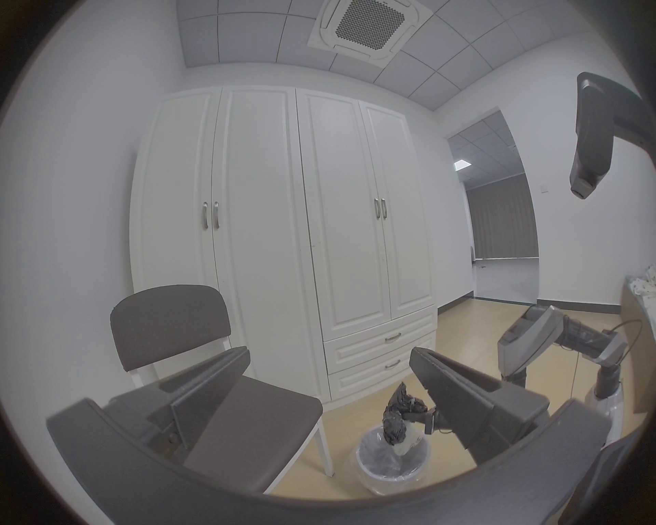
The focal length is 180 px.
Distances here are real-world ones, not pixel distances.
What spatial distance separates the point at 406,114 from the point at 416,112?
31.3 centimetres

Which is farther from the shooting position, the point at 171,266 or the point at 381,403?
the point at 381,403

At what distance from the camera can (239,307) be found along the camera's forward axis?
0.658 m

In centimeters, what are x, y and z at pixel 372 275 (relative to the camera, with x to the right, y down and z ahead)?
(22.4, 6.0, 87.6)

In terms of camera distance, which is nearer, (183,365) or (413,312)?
(183,365)

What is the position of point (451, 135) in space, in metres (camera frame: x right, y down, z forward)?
(1.872, -1.942, 1.981)

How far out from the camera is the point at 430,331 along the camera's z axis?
1.034 m

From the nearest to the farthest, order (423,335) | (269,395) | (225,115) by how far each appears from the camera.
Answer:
(269,395), (225,115), (423,335)

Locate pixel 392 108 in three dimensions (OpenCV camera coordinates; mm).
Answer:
(791, -1909, 1678)

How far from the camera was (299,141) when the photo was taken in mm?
742

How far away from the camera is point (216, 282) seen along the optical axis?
2.057ft

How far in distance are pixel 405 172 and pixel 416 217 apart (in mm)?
290

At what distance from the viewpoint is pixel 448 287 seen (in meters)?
1.921

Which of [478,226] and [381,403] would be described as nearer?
[381,403]

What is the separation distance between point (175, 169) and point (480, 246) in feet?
21.561

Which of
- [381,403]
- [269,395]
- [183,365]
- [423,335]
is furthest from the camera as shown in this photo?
[423,335]

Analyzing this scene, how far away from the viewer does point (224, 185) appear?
634mm

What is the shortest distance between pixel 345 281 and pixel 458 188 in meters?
2.468

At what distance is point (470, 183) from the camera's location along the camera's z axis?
16.570 ft

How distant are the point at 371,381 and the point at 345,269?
667 mm

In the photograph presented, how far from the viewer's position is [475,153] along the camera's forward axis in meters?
3.196

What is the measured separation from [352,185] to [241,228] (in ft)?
1.847

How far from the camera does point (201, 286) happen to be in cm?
52.4
